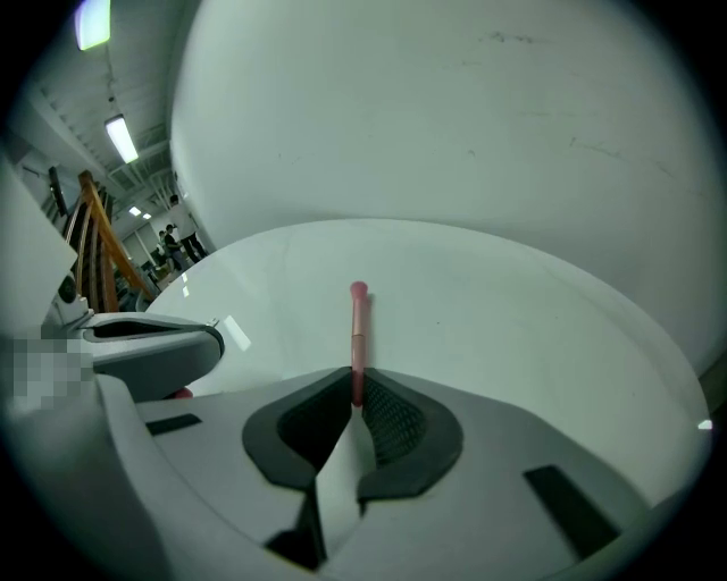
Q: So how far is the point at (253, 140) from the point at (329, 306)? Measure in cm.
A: Just about 67.9 cm.
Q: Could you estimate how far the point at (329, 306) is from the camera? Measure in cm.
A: Roughly 18.5 cm.
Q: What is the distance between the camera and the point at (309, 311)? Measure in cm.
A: Somewhere near 18.7 cm.
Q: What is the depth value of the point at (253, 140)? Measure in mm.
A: Approximately 431 mm.
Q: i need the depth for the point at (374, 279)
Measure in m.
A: Roughly 0.207 m from the viewpoint.
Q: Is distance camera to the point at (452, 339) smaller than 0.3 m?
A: yes
